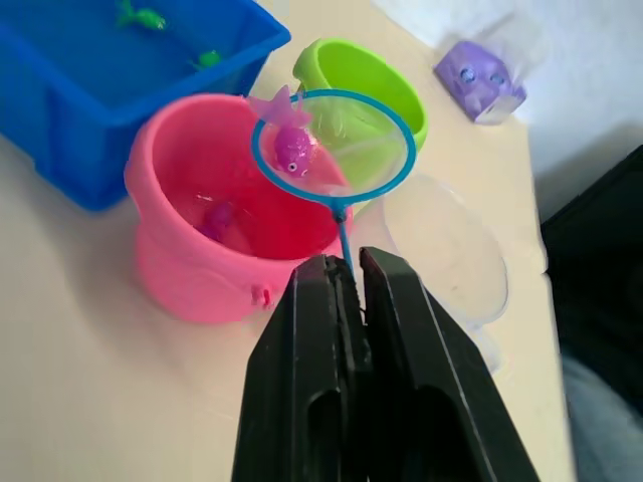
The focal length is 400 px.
- For this image, is the pink fish seen at (292,146) less than 13 inches away from the camera? True or false?
- True.
- Quick check: how far is the point at (373,66) from the point at (552,392)? (Unit: inches) Reply in plain English.
- From the point at (373,66) to the point at (552,392) it is 14.3 inches.
- depth from camera for the point at (592,84)
(Unit: inches) Reply in plain English.
- The picture puts the point at (592,84) at a depth of 28.8 inches.
- Give me the range from the camera to the point at (571,206). (Unit: inches) Reply in plain English.
- Along the camera's viewing axis, the point at (571,206) is 33.2 inches out.
- Estimate the real-world distance between the point at (141,274) and the pink fish seen at (292,146). (Unit: inches) Reply in plain English.
- The direct distance between the point at (141,274) and the pink fish seen at (292,146) works out to 5.0 inches.
- Quick check: how far is the point at (269,27) from the point at (592,84)? (Unit: inches) Reply in plain English.
- Going straight from the point at (269,27) to the point at (592,84) covers 27.8 inches.
- Could you estimate how much farther the point at (552,392) is from the camera than the point at (269,27)? (Unit: inches) Reply in plain English.
- The point at (552,392) is more remote from the camera than the point at (269,27) by 3.6 inches.
